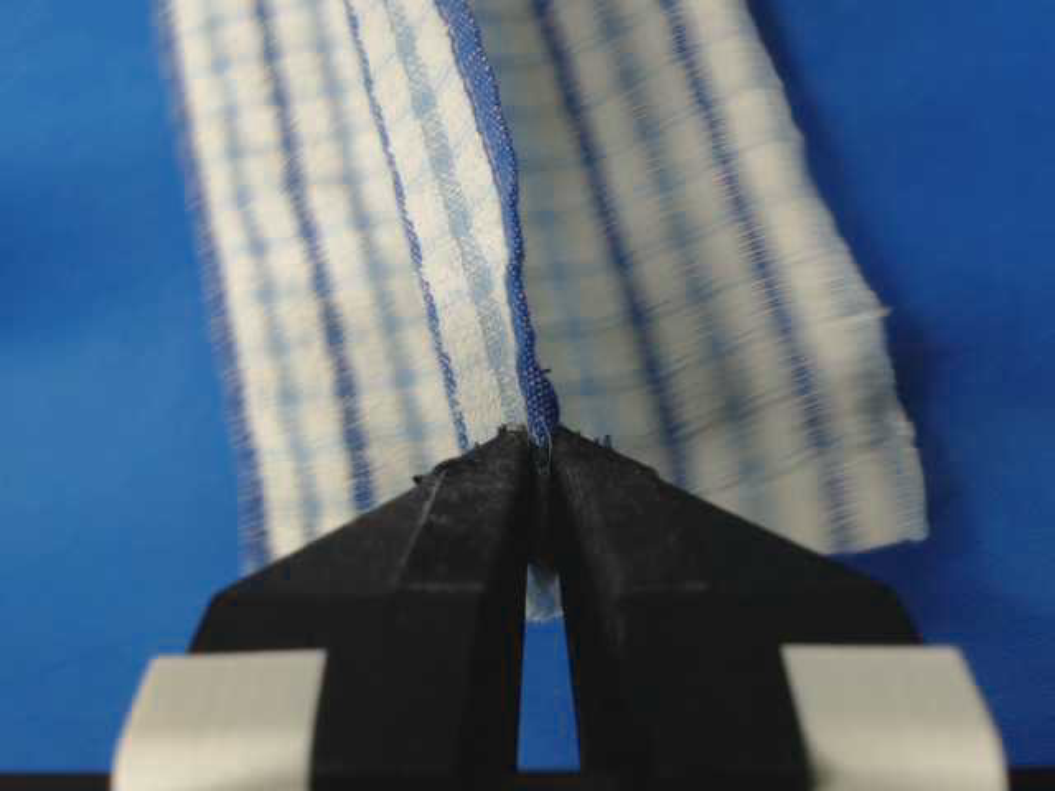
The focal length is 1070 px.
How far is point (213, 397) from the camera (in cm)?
24.7
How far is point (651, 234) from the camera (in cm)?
22.6
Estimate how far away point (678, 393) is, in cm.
21.7
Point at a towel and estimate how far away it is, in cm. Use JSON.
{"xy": [393, 267], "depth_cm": 23.7}
